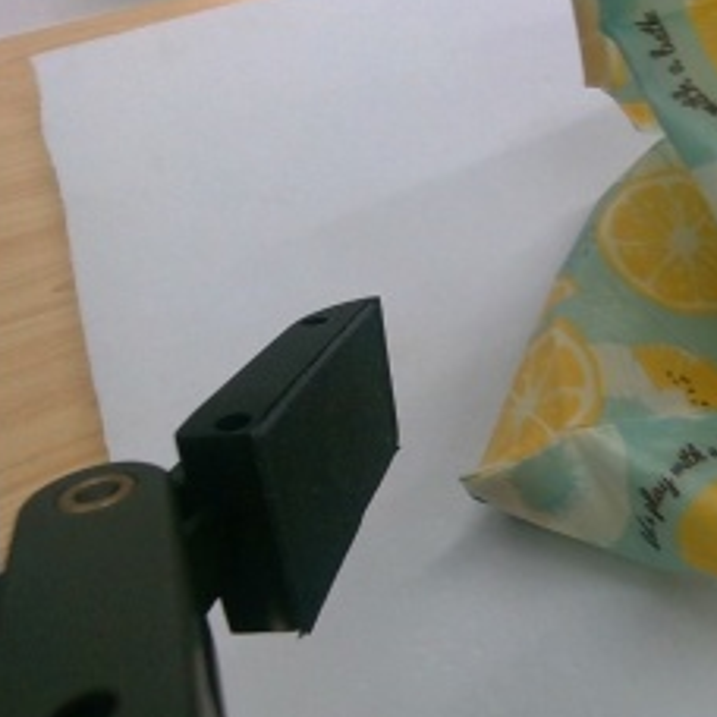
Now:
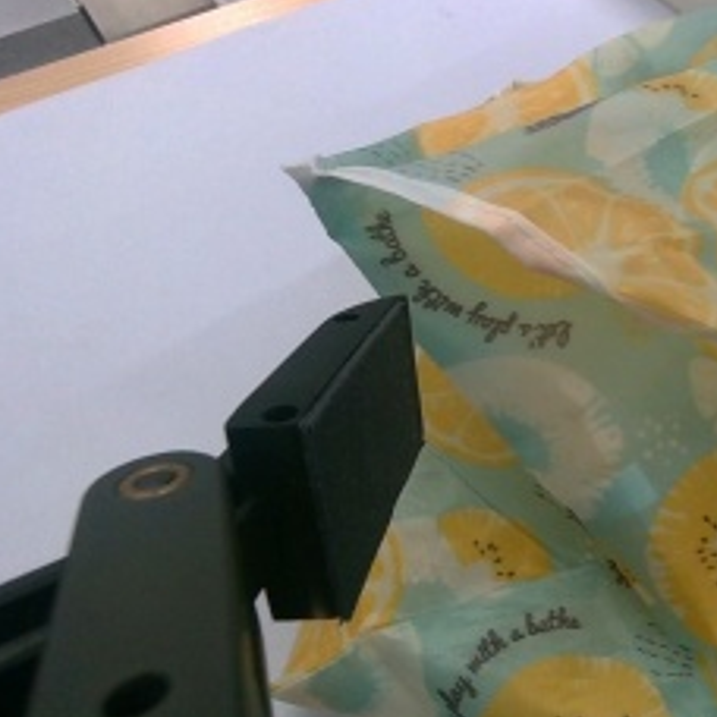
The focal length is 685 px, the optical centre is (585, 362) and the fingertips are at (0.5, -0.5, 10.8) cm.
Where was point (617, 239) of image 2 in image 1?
out of view
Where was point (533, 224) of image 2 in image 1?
out of view
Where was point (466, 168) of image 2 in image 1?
out of view
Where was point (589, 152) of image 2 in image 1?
out of view
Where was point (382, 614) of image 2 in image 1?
[585, 417]
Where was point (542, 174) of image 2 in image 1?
out of view
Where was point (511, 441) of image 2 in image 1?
out of view
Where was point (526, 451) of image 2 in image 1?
out of view
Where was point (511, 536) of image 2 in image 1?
[701, 373]
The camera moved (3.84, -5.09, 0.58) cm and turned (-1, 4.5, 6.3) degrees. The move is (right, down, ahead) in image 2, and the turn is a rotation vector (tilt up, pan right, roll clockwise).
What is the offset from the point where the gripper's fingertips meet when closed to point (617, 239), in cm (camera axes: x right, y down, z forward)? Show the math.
Same point in image 1: out of view, so can't triangulate
Depth by eye ≈ 12.8 cm
Right of the camera = (x - centre x) · depth / focal length = (617 - 585) · 12.8 / 685 = 0.6 cm
Down from the camera = (y - centre y) · depth / focal length = (239 - 362) · 12.8 / 685 = -2.3 cm
Offset = (right, down, depth) - fingertips = (0.6, -2.3, 12.8) - (0.5, -0.5, 10.8) = (0.1, -1.8, 2.0) cm
Would closing now pinch that exact spot? no
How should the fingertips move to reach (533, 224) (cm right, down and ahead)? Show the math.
Same point in image 1: out of view, so can't triangulate
Depth by eye ≈ 12.6 cm
Right of the camera = (x - centre x) · depth / focal length = (533 - 585) · 12.6 / 685 = -1.0 cm
Down from the camera = (y - centre y) · depth / focal length = (224 - 362) · 12.6 / 685 = -2.5 cm
Offset = (right, down, depth) - fingertips = (-1.0, -2.5, 12.6) - (0.5, -0.5, 10.8) = (-1.5, -2.0, 1.8) cm
Would closing now pinch that exact spot? no
